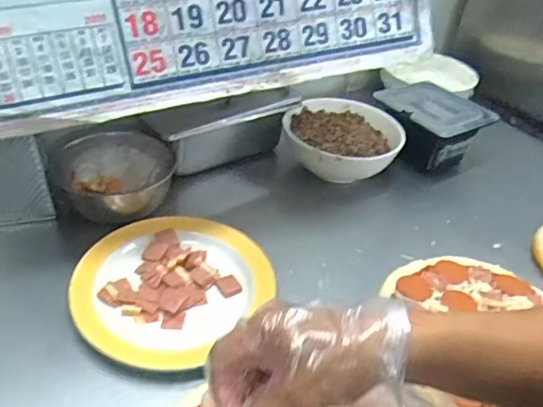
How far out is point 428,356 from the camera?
33.4cm

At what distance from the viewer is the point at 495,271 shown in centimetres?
73.7

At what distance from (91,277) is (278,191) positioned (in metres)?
0.338

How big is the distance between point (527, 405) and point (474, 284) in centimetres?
37.6

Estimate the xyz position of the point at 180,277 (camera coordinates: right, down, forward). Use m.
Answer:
(-0.113, 0.093, 0.659)

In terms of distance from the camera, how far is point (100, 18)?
546mm

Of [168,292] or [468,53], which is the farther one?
[468,53]

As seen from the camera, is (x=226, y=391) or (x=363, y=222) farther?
(x=363, y=222)

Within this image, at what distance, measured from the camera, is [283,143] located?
3.131ft

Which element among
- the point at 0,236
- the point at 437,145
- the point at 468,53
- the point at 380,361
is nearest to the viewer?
the point at 380,361

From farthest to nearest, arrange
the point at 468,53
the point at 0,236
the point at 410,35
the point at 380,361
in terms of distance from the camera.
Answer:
the point at 468,53 → the point at 0,236 → the point at 410,35 → the point at 380,361

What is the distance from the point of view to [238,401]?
35.8 centimetres

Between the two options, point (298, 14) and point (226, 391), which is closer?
point (226, 391)

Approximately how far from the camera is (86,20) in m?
0.541

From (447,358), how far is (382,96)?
0.722 metres

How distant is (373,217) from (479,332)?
470mm

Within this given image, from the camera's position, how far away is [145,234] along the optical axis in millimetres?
717

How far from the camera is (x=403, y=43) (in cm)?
66.3

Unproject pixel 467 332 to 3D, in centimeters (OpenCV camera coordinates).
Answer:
(12.7, 8.4, 34.1)

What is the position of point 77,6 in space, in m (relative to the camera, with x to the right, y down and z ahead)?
(-0.197, -0.200, 0.536)

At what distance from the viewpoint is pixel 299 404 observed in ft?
1.095

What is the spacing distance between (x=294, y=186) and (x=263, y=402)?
55.0 centimetres

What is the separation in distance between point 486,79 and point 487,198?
58.9cm
